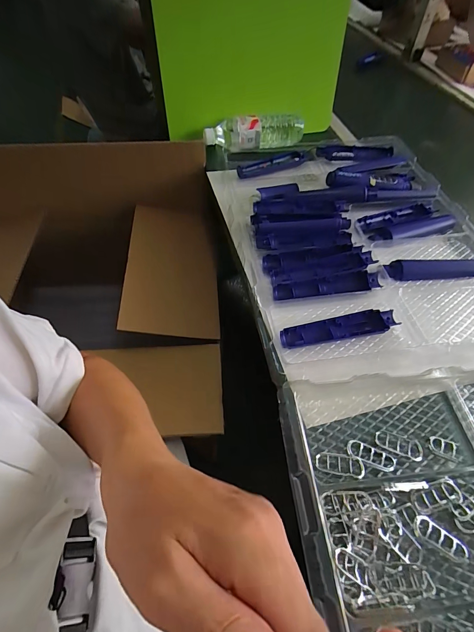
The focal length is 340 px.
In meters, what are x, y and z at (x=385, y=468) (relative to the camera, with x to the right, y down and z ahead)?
(0.165, 0.170, 0.373)

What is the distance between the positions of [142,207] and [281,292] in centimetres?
45.4

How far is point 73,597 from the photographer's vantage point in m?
0.250

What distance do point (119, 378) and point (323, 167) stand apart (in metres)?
0.662

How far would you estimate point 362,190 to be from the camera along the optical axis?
64.2cm

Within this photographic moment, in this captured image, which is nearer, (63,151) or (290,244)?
(290,244)

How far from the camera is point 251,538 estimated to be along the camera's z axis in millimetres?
152

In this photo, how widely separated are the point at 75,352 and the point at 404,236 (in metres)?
0.570

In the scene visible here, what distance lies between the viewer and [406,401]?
42.3cm

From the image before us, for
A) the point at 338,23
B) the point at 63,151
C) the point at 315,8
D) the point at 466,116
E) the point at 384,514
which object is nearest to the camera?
the point at 384,514

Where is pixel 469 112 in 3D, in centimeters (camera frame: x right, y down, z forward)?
(73.4, -64.2, 106.0)

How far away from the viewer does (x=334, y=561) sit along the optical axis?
303 mm

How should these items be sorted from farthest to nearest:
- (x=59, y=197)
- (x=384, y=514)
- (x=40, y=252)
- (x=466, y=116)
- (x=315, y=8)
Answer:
(x=466, y=116)
(x=40, y=252)
(x=59, y=197)
(x=315, y=8)
(x=384, y=514)

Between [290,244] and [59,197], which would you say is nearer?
[290,244]

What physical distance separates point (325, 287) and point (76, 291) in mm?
746

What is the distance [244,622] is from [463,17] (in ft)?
6.513

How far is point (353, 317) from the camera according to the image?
1.595 ft

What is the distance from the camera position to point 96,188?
76.4cm

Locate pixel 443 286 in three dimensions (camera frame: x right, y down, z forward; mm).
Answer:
(337, -48, 548)

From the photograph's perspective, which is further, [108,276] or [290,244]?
[108,276]

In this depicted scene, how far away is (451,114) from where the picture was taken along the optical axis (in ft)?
3.647

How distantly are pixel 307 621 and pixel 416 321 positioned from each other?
0.443m

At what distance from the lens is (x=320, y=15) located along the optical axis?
528 millimetres
